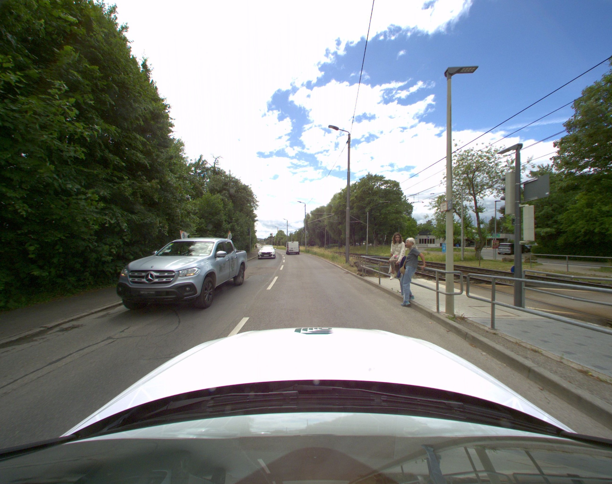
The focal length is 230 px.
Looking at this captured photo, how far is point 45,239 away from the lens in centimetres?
558

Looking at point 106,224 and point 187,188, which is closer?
point 106,224

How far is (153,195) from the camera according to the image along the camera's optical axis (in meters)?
8.64

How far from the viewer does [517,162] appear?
588cm

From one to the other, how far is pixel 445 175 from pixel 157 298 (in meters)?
6.97

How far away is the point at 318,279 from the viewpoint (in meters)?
9.74

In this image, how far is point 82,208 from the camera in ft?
19.5

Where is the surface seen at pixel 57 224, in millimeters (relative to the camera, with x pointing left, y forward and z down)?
(6351, 5744, -406)

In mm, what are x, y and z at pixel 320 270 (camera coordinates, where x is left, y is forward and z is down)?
(-604, 12843, 1630)

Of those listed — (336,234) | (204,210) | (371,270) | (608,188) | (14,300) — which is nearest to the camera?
(14,300)

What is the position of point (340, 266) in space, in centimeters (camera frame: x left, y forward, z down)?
(-178, 1365, 155)

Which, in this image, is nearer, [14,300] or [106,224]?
[14,300]

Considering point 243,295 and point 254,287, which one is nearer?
point 243,295

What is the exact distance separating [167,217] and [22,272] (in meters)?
5.23

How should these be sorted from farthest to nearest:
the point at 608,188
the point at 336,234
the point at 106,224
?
the point at 336,234
the point at 608,188
the point at 106,224

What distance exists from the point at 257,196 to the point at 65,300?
106 ft

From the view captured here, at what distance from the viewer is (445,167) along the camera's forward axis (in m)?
4.81

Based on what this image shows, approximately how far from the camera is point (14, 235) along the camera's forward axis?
499 centimetres

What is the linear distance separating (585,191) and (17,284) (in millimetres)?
28644

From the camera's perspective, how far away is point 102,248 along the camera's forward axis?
6.70m

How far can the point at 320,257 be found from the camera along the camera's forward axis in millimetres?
23902

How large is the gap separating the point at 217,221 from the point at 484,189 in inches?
1017

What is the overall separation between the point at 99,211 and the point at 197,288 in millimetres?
3714
